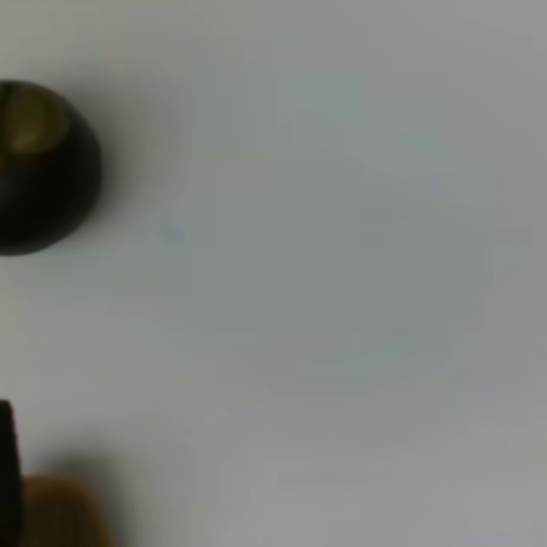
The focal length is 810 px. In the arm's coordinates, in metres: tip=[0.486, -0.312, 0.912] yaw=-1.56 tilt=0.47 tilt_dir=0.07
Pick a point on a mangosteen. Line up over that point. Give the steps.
Mangosteen: pixel (3, 163)
Spot straight below the gripper: (301, 347)
Error right in the picture ≈ -0.093 m
Error up in the picture ≈ 0.062 m
Picture right, in the arm's axes = (cos(yaw), sin(yaw)) = (cos(-1.56), sin(-1.56)) = (0.011, -1.000)
Picture up, in the arm's axes = (-sin(yaw), cos(yaw)) = (1.000, 0.011)
Move = error right × picture right + error up × picture up = -0.093 × (0.011, -1.000) + 0.062 × (1.000, 0.011) = (0.061, 0.094) m
Target = tip + move = (0.486, -0.312) + (0.061, 0.094) = (0.547, -0.218) m
Distance to move = √(0.061² + 0.094²) = 0.112 m
Lined up already (within 0.02 m)? 0.112 ≥ 0.02, so no
